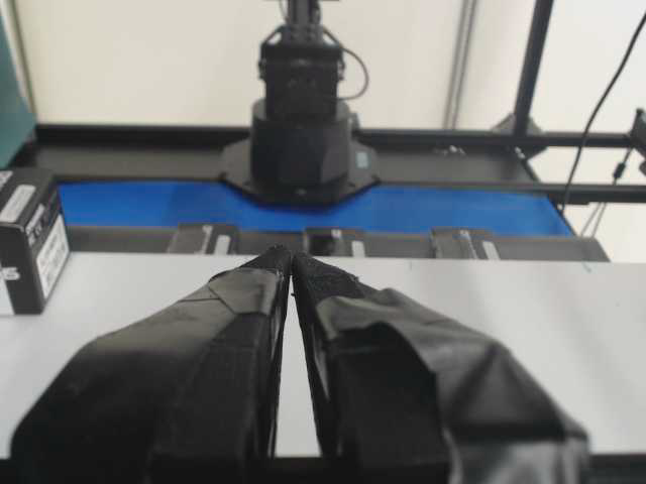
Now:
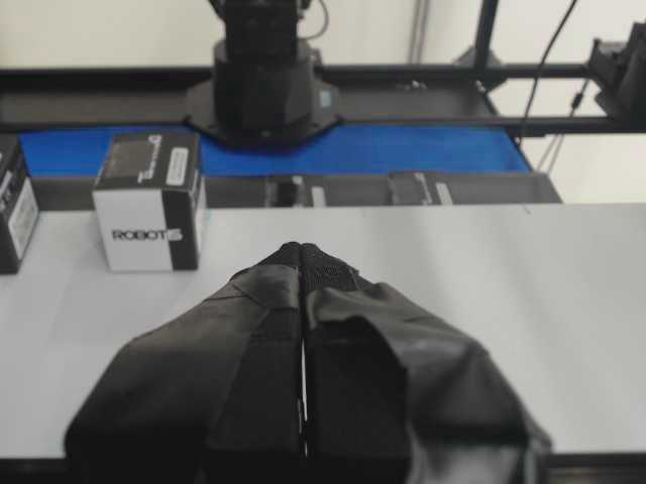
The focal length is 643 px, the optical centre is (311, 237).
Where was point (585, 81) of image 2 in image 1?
[628, 151]
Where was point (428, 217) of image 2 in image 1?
[476, 270]
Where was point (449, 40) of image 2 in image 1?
[482, 112]
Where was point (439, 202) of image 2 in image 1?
[486, 258]
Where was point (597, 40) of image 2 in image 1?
[639, 110]
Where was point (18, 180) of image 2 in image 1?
[50, 216]
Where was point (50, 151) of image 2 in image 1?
[85, 203]
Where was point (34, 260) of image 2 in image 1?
[60, 301]
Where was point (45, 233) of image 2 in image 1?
[75, 273]
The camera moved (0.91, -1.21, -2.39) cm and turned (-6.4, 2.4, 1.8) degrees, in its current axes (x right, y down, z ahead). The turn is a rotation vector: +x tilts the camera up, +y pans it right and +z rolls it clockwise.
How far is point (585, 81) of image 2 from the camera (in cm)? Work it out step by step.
Same point in image 1: (628, 151)
Lens distortion: small
Without the rotation = (628, 151) rotated by (6.4, -2.4, -1.8) degrees = (598, 69)
Parallax in x = 598 - 585 = 13 px
Pixels from centre = 598 - 311 = 287 px
Depth = (focal length × move right - pixels from centre × move ahead) / parallax = (643 × 0.91 - 287 × (-2.39)) / 13 = (585.13 - (-685.93)) / 13 = 1271.06 / 13 = 97.8 cm
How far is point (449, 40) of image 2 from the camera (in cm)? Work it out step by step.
Same point in image 1: (482, 112)
Lens distortion: small
Without the rotation = (482, 112) rotated by (6.4, -2.4, -1.8) degrees = (453, 32)
Parallax in y = 32 - 40 = -8 px, too small to triangulate
Depth ≈ 178.2 cm
